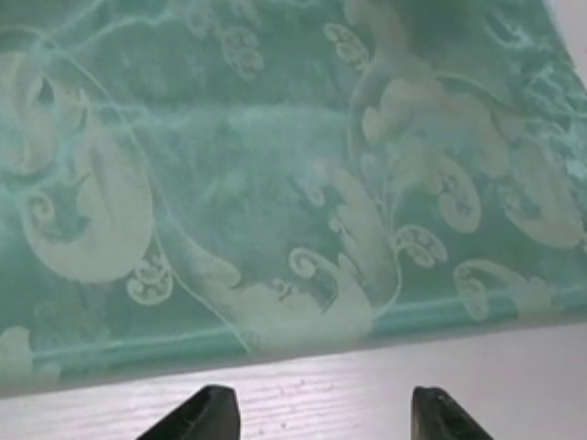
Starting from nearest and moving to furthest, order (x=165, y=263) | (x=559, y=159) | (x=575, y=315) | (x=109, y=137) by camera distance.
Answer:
1. (x=165, y=263)
2. (x=109, y=137)
3. (x=575, y=315)
4. (x=559, y=159)

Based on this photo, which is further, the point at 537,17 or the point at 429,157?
the point at 537,17

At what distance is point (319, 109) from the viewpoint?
1.779ft

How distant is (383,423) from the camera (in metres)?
0.44

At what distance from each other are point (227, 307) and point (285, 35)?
221 mm

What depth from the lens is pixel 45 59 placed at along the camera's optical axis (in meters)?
0.48

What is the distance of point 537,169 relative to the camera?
594mm

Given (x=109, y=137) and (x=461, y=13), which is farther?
(x=461, y=13)

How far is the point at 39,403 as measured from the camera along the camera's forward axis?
37.6 centimetres

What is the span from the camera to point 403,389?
1.486 ft

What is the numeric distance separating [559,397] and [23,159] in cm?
35.5

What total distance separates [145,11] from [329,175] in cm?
15.7

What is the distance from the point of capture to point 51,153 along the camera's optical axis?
0.45m

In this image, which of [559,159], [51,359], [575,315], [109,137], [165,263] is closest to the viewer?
[51,359]

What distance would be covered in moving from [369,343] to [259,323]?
2.80 inches

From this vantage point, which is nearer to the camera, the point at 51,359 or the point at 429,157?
the point at 51,359

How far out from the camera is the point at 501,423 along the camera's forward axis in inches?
18.31

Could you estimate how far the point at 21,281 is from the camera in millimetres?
402

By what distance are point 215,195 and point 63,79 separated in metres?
0.11

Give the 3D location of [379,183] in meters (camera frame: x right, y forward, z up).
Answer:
(0.058, 0.529, 0.024)

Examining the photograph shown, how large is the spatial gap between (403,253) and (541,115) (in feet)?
0.69

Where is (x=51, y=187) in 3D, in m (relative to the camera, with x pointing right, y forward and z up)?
(-0.130, 0.438, 0.017)

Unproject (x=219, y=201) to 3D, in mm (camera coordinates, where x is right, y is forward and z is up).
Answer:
(-43, 474, 10)
